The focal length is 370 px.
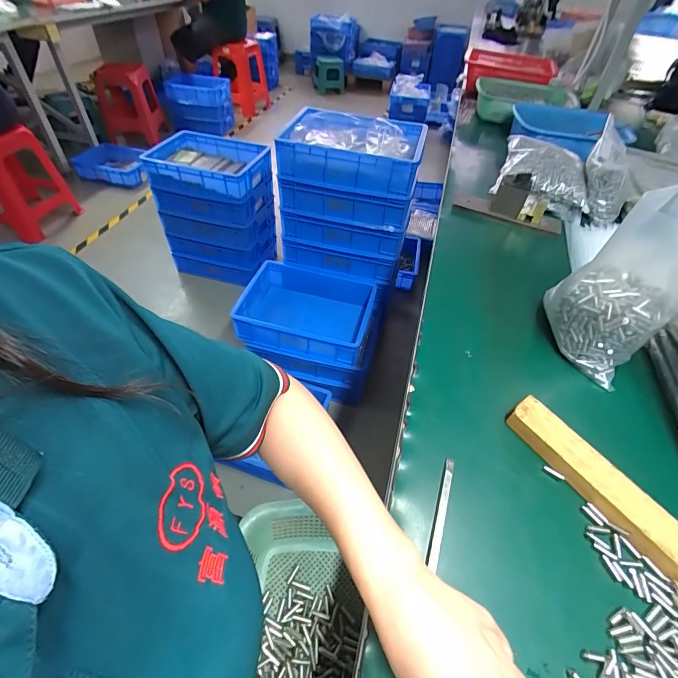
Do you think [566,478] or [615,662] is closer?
[615,662]

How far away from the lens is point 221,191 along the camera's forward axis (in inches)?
53.01

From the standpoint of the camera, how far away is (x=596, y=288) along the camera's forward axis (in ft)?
1.520

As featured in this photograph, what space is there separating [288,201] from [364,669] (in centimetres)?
111.6

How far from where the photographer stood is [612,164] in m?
0.678

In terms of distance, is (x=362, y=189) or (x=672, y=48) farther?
(x=672, y=48)

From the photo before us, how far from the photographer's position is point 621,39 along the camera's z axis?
3.675 feet

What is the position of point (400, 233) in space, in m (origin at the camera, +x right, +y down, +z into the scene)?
(0.186, -0.316, 1.122)

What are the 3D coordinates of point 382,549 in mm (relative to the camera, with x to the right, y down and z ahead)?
(32, 152, 268)

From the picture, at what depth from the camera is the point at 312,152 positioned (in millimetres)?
1019

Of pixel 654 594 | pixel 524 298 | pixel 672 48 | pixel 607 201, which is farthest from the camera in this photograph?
pixel 672 48

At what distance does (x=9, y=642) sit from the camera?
0.124 meters

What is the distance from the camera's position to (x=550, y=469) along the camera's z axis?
1.298 feet

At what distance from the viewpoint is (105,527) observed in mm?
174

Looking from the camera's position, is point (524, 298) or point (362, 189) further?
point (362, 189)

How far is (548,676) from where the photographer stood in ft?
0.939

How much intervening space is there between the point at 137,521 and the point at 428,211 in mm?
1975

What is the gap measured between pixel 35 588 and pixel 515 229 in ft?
2.672

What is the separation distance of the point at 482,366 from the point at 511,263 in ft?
0.903

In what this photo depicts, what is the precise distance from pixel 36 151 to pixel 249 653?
226.5cm

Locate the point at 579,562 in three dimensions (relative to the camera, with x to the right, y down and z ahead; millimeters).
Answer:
(221, 205, 342)

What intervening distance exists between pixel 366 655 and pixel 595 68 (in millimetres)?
1561

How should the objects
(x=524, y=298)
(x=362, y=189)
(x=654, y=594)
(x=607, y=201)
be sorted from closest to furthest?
1. (x=654, y=594)
2. (x=524, y=298)
3. (x=607, y=201)
4. (x=362, y=189)
